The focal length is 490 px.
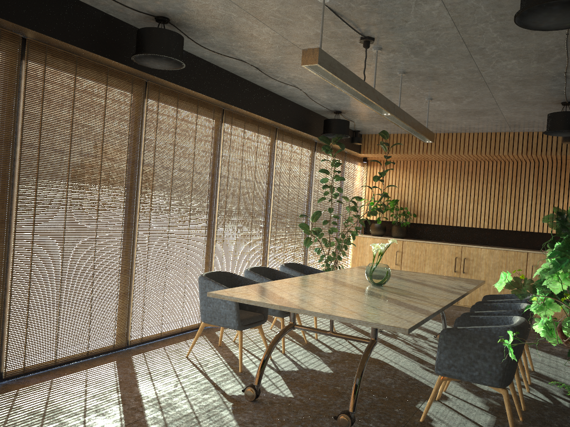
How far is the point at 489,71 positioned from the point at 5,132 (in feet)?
16.7

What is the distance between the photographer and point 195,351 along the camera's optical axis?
18.8 ft

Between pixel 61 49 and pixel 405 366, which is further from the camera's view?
pixel 405 366

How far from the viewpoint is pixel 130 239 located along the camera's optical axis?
5555 millimetres

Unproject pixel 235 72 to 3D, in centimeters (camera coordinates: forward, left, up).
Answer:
(656, 66, 188)

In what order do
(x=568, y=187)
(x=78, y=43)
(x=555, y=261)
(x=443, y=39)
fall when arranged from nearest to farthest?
(x=555, y=261), (x=78, y=43), (x=443, y=39), (x=568, y=187)

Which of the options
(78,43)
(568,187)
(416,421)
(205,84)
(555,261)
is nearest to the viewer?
(555,261)

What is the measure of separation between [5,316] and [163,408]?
1.66 meters

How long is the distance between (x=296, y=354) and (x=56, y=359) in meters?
2.61

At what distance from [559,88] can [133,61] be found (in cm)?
515

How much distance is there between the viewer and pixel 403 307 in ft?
14.3

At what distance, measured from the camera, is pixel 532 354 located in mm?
6699

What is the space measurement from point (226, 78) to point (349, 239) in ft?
14.2

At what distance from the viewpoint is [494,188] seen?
10.5 m

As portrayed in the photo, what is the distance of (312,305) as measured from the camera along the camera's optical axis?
13.6ft

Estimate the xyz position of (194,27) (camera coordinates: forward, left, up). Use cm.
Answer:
(500, 92, 189)

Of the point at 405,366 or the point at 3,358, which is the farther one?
the point at 405,366

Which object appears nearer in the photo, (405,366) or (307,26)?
(307,26)

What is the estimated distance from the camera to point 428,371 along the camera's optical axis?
5621mm

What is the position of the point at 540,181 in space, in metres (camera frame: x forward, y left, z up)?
(10.05, -5.20, 0.65)

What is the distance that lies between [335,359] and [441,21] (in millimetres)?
3796

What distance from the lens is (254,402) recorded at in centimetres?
435

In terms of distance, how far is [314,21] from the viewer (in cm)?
463
